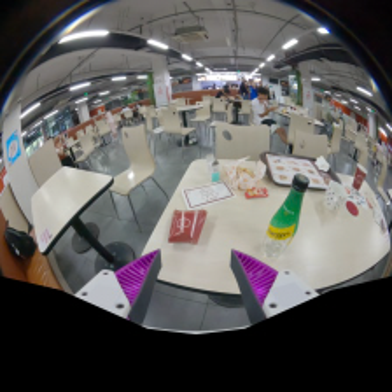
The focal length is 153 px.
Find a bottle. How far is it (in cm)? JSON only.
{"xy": [287, 210], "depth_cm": 24.3}
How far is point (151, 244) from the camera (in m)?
0.383
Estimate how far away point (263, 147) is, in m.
0.857
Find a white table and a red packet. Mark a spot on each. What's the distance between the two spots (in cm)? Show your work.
White table: pixel (245, 245), depth ≈ 35.0 cm
Red packet: pixel (188, 224), depth ≈ 38.2 cm
Gap in the image plane ≈ 15.1 cm
Depth gap = 38.2 - 35.0 = 3.2 cm
Distance = √(gap in the image plane² + depth gap²) = √(15.1² + 3.2²) = 15.4 cm
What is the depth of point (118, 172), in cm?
245.9
